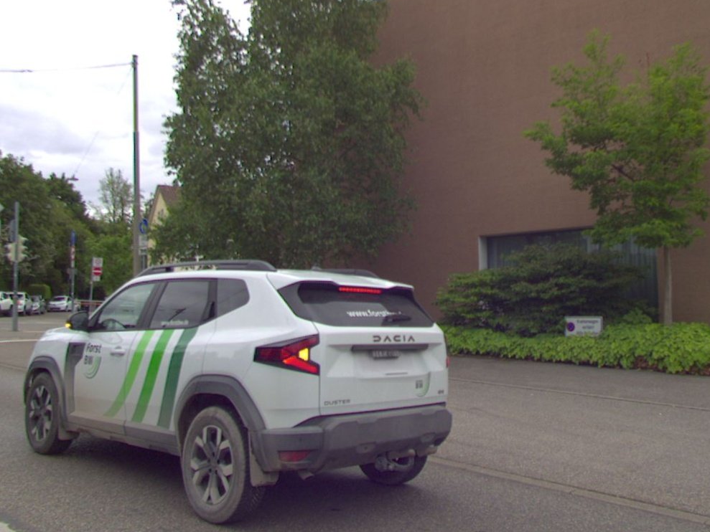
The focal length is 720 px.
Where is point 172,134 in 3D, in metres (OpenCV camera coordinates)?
(-4.40, -3.10, 17.49)

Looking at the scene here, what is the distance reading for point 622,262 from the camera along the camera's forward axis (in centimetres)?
1620

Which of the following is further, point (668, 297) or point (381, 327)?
point (668, 297)

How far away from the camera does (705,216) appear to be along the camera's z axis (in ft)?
46.8

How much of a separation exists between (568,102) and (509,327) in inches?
401

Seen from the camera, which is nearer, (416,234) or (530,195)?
(530,195)

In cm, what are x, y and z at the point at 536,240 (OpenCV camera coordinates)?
(458, -62, 1783)

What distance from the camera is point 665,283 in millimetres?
14957

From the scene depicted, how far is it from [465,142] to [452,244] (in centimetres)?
265

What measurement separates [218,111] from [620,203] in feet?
30.7

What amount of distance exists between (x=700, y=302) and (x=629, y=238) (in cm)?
293

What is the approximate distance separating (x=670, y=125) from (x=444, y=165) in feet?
24.5

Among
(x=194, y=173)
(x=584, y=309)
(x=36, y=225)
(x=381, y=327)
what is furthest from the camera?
(x=36, y=225)

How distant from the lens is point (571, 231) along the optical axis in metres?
17.0

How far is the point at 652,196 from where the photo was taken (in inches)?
483

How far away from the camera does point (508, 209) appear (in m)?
17.9

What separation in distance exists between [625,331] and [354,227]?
268 inches

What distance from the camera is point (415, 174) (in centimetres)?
2012

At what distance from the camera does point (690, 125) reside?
489 inches

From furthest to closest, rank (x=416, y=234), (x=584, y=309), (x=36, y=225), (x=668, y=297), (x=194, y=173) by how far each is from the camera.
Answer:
(x=36, y=225) → (x=416, y=234) → (x=194, y=173) → (x=584, y=309) → (x=668, y=297)

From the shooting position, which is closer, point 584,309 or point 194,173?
point 584,309

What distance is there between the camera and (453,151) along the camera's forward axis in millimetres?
19161

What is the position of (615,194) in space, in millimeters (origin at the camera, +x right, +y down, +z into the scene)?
(5872, -1560, 15855)
